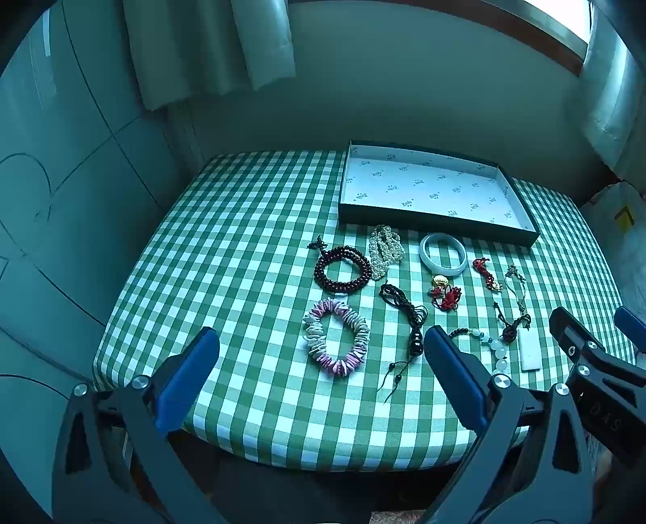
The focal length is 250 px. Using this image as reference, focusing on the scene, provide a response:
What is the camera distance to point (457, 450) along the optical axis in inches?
6.35

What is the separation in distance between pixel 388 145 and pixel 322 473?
527mm

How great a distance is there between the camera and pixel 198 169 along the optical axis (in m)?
0.723

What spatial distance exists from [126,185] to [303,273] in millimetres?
541

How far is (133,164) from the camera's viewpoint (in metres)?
0.471

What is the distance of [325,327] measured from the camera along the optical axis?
0.841 ft

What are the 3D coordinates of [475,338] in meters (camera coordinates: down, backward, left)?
(0.086, -0.232, -0.172)

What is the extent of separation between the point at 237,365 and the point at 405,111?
639 mm

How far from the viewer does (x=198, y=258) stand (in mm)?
325

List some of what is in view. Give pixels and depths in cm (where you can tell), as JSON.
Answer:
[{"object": "pink-and-white shell bracelet", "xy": [336, 342]}, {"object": "pearl strand", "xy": [385, 252]}, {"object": "dark red bead bracelet", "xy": [342, 269]}, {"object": "dark pendant", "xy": [416, 343], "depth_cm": 22.5}]

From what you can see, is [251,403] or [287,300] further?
[287,300]

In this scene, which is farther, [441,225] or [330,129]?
[330,129]

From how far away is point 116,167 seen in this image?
41.6 centimetres

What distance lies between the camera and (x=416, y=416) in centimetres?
19.1

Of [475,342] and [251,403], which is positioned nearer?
[251,403]

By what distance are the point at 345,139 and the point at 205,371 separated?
662mm

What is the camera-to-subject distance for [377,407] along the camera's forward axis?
200 mm

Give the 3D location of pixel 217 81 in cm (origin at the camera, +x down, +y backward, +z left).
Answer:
(-36.1, -36.7, 20.6)
